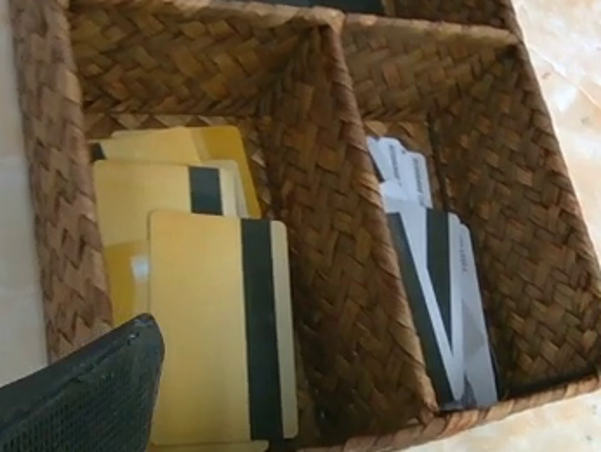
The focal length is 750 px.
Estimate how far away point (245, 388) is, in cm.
27.2
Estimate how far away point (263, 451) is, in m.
0.27
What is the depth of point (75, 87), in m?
0.21
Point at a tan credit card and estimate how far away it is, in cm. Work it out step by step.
Location: (221, 256)
Edges: (220, 218), (225, 442)
Size in pixels = √((225 - 220)² + (442 - 218)²) = 224 px
Real size ≈ 8.4 cm
Distance = focal length × real size / size in pixels = 750 × 8.4 / 224 = 28.1 cm
